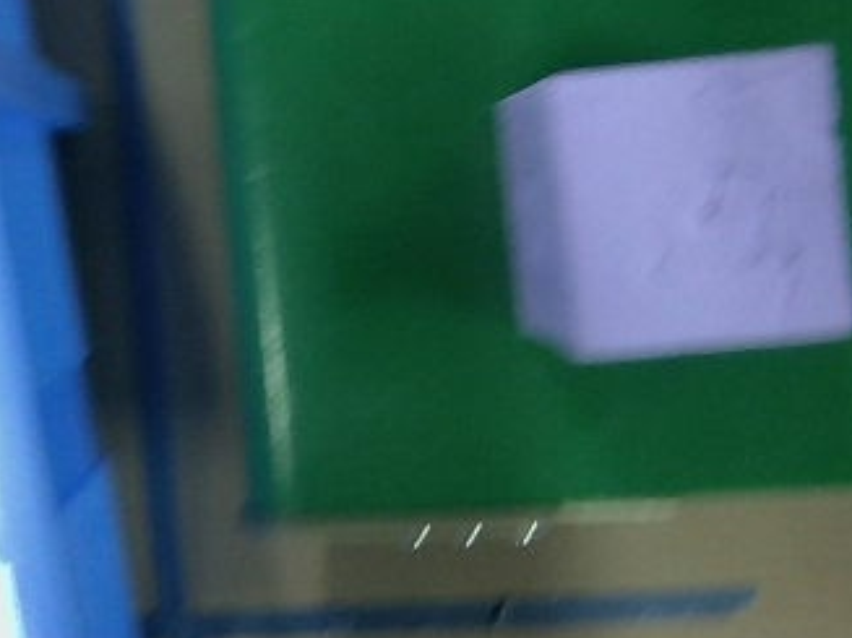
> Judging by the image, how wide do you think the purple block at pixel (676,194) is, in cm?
7.6cm
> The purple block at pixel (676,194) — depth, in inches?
10.4in
